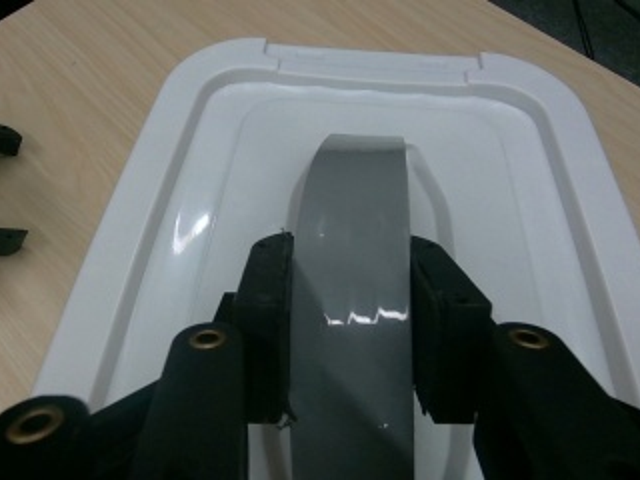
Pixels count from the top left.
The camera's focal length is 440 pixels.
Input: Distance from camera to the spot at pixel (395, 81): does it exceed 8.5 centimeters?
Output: Yes
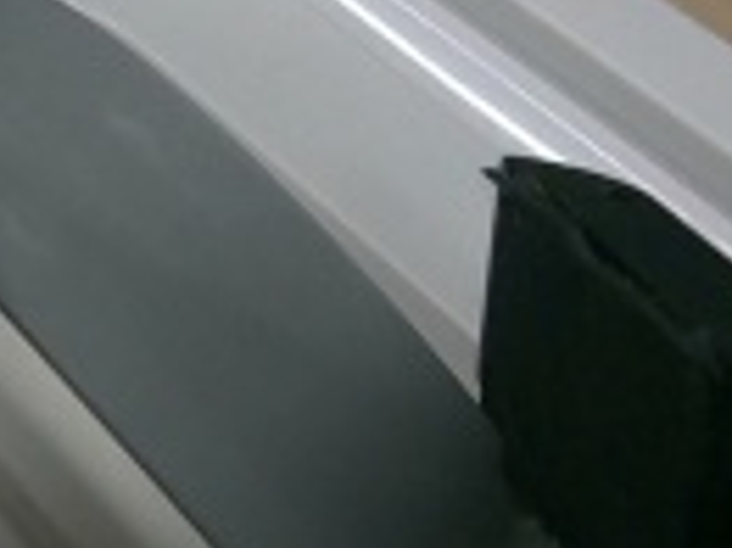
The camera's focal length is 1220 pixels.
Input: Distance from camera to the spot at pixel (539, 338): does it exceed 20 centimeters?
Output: No
